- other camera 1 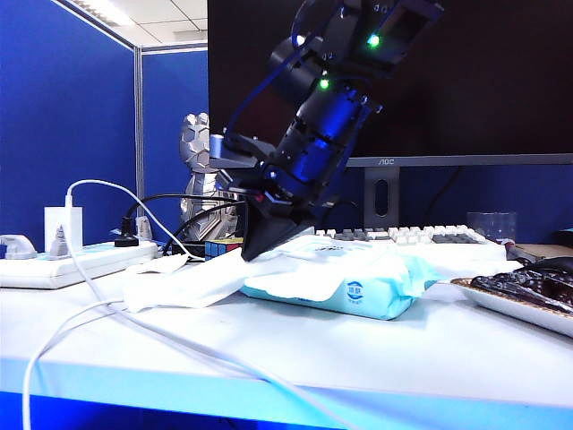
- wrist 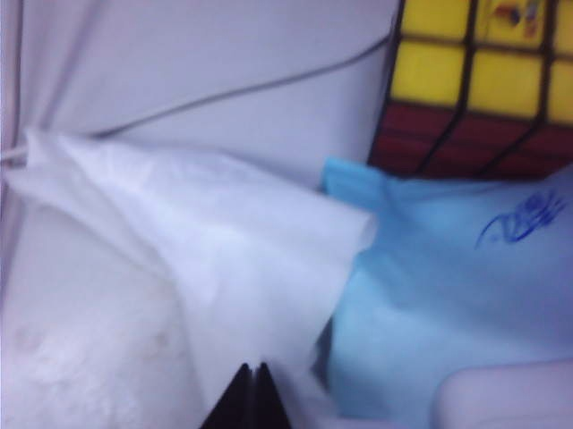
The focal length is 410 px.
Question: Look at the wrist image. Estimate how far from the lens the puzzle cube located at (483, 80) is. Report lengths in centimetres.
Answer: 10.3 cm

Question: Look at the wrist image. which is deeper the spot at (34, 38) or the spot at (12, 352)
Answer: the spot at (34, 38)

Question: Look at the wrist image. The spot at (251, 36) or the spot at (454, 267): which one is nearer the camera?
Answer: the spot at (454, 267)

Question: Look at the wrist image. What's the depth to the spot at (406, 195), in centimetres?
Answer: 13.5 cm

